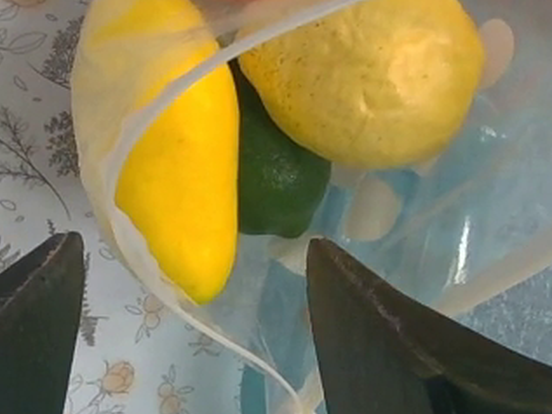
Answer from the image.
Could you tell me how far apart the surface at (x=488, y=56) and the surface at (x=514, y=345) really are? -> 0.420 m.
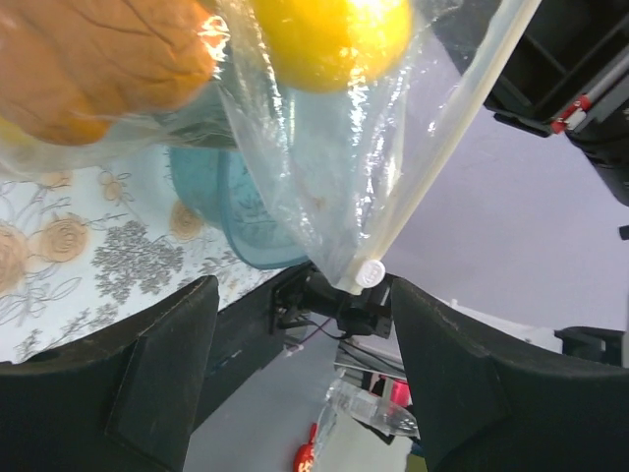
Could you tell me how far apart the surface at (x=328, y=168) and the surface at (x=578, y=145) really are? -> 0.173 m.
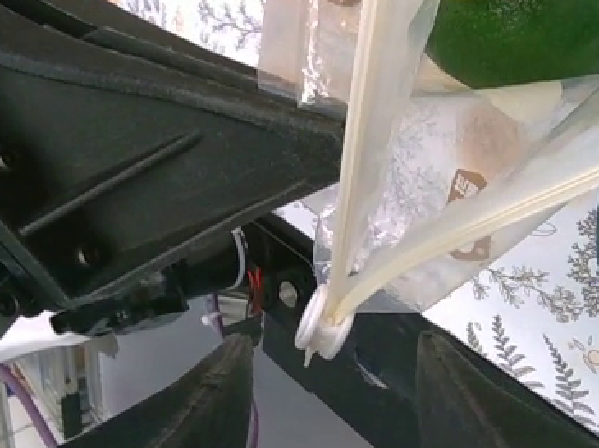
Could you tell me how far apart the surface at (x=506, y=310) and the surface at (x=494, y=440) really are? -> 0.263 m.
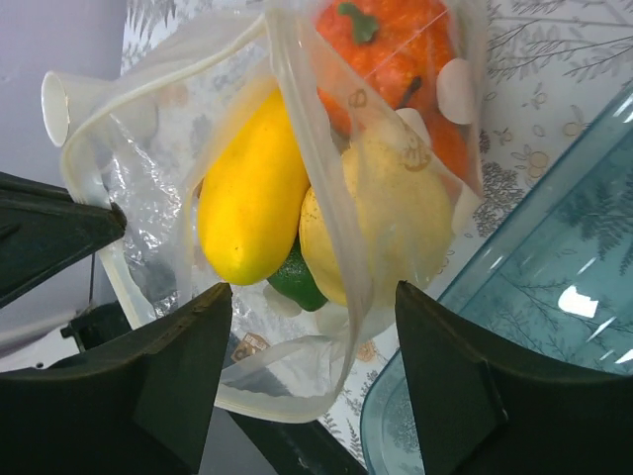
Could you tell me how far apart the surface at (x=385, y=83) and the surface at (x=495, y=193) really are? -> 0.135 m.
